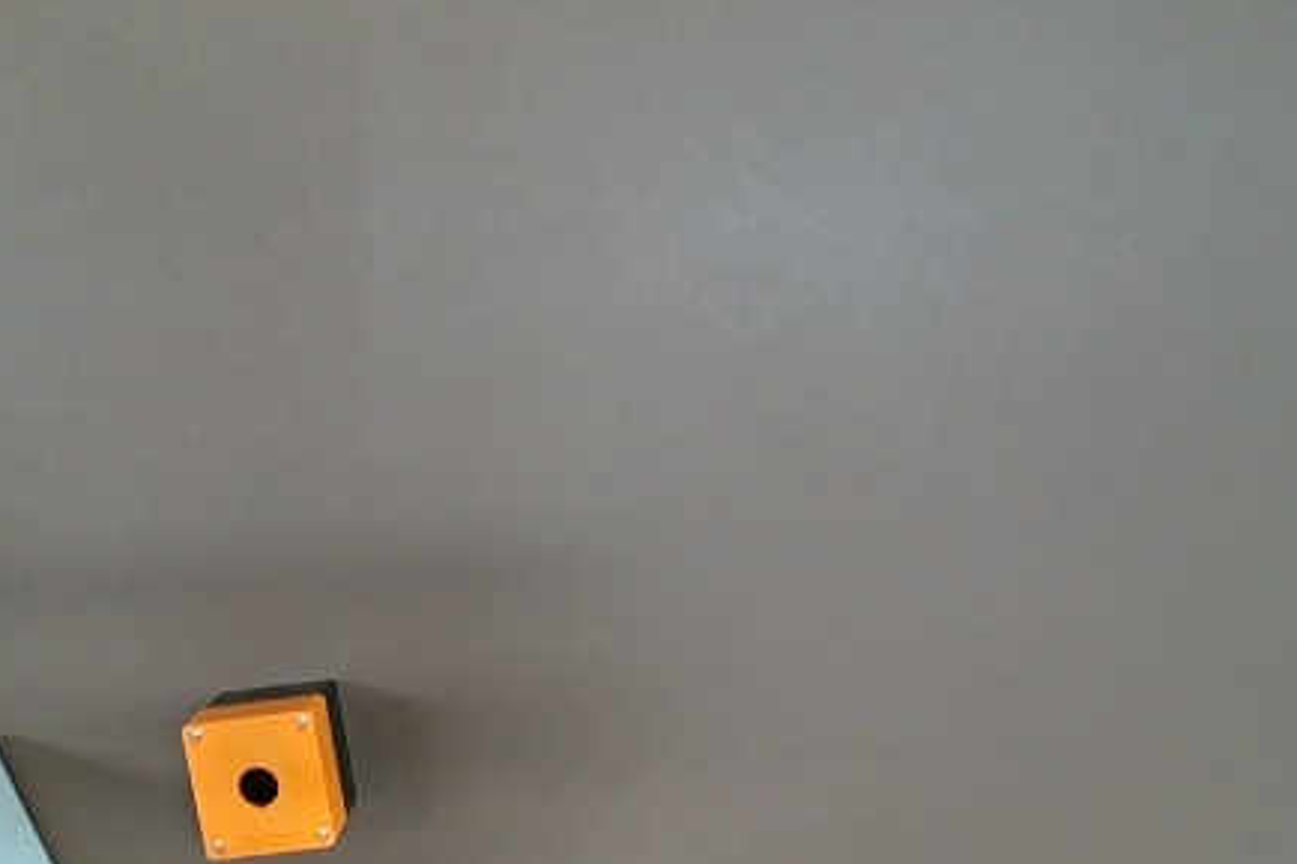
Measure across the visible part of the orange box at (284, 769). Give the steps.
Actual size ~ 8.2 cm
Endpoints: (193, 784), (346, 760)
Apparent size = sqrt((346 - 193)**2 + (784 - 760)**2) = 155 px
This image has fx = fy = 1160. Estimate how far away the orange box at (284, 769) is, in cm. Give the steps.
Depth = focal length * actual size / apparent size = 1160 * 8.2 / 155 = 61.4 cm
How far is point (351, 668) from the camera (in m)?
0.671
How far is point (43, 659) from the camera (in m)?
0.674
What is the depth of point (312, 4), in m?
0.609
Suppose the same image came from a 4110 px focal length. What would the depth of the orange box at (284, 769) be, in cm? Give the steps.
Depth = focal length * actual size / apparent size = 4110 * 8.2 / 155 = 217.4 cm
